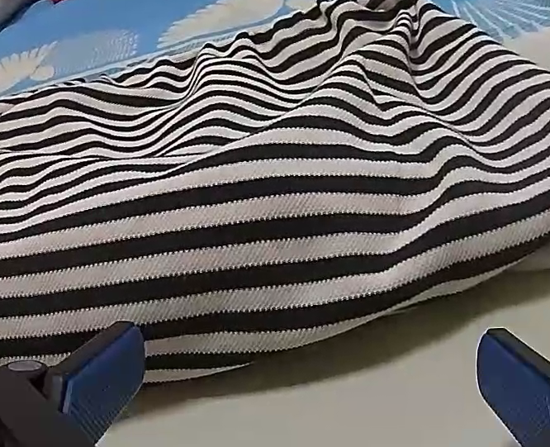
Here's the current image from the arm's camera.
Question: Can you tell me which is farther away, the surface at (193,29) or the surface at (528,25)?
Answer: The surface at (193,29)

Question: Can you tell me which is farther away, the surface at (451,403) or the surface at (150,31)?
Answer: The surface at (150,31)

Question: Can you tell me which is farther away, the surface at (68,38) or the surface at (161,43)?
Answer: The surface at (68,38)

